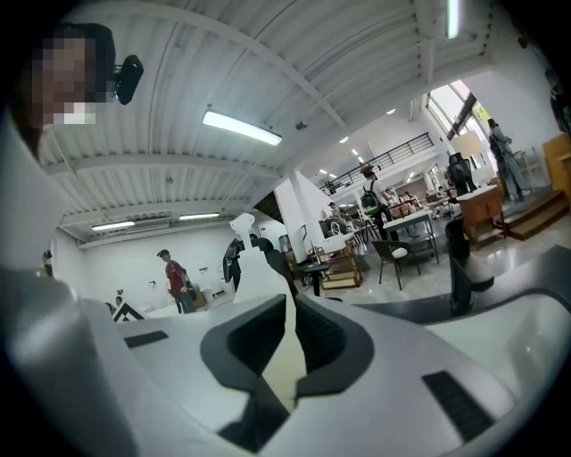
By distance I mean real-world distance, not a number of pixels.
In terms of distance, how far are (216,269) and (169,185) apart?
3286 mm

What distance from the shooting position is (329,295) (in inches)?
80.01

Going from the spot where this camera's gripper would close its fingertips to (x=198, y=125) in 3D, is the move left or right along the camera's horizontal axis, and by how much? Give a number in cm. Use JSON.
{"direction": "left", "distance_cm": 129.2}

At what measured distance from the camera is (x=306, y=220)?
3.069m

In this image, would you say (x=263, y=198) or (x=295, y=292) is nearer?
(x=295, y=292)

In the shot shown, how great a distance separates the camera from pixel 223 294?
4.198 metres

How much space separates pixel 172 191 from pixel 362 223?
4.993 metres

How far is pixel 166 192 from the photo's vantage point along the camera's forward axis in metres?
2.469

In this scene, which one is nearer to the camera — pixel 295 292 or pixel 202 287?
pixel 295 292

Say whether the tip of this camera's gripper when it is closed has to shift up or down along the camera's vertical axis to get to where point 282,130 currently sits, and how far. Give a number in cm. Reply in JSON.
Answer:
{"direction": "up", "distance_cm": 186.3}

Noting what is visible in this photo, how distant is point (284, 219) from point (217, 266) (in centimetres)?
311.5

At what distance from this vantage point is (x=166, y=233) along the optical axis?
3.552m

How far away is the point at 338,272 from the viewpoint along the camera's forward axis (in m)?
2.443

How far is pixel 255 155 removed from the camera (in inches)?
103.66

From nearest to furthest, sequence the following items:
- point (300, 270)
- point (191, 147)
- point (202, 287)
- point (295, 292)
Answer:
point (295, 292) → point (191, 147) → point (300, 270) → point (202, 287)

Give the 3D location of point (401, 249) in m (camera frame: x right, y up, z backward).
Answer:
(1.426, -0.260, -1.393)

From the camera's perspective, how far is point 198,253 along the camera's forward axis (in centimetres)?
421.5

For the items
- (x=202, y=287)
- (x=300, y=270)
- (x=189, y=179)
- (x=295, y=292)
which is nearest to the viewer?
(x=295, y=292)

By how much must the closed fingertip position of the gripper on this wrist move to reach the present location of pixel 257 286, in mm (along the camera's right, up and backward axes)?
(-29, -14, -40)

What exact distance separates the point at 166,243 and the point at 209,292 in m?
2.192

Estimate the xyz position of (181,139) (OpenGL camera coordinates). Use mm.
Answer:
(-1644, 1371, -1514)

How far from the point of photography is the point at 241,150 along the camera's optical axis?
2.321 metres

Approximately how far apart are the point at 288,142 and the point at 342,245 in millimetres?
2299

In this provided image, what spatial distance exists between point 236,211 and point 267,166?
260.9 centimetres

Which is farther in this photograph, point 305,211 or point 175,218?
point 175,218

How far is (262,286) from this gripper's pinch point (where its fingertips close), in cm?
4.7

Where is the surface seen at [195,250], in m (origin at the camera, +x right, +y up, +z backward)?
(-3.280, -0.761, -4.181)
